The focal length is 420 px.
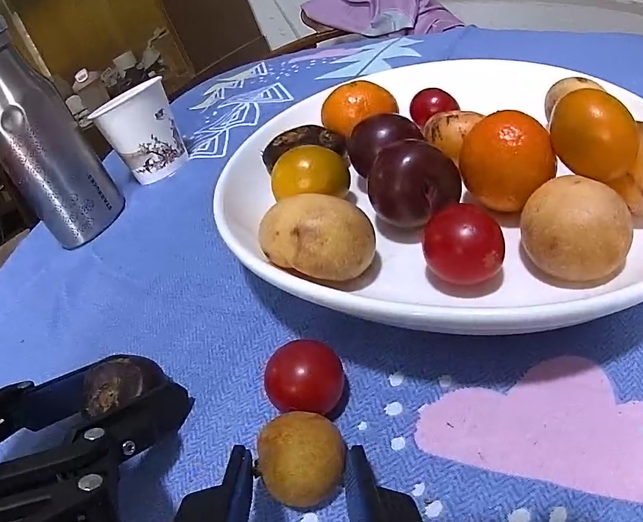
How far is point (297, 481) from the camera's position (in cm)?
10.5

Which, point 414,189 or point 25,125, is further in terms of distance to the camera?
point 25,125

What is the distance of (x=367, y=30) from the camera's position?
3.186ft

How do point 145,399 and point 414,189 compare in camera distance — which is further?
point 414,189

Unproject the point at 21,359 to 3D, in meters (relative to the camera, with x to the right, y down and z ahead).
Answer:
(-0.199, 0.055, 0.224)

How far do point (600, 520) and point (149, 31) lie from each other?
164.1cm

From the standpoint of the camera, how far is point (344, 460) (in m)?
0.115

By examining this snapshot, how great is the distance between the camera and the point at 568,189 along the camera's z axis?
0.131 meters

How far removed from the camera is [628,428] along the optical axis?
0.101 metres

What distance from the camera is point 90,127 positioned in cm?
114.2

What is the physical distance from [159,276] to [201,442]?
0.398ft

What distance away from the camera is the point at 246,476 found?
9.9cm

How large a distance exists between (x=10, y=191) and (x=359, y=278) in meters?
1.828

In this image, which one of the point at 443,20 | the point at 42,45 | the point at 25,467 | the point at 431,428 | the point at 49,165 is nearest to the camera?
the point at 25,467

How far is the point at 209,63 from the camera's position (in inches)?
43.97

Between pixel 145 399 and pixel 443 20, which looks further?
pixel 443 20

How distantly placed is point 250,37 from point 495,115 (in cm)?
135.0

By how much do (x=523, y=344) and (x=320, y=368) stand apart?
74mm

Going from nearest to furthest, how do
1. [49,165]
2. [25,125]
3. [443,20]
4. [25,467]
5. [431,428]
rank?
[25,467] → [431,428] → [25,125] → [49,165] → [443,20]

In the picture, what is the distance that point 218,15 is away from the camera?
1.131 metres

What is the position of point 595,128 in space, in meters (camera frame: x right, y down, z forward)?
(0.100, -0.055, 0.128)

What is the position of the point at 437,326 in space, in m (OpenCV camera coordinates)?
(0.032, 0.017, 0.113)

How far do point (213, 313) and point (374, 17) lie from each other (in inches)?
39.68
